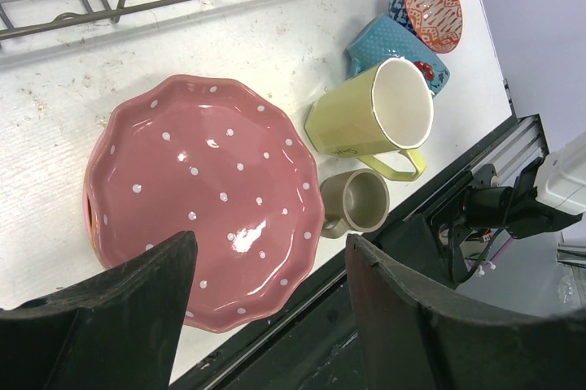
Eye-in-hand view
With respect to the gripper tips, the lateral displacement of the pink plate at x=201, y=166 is 60mm to the left.
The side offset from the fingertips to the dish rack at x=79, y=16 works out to 156mm to the left.
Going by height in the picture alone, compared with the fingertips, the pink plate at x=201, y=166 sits higher.
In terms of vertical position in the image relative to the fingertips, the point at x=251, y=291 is further down.
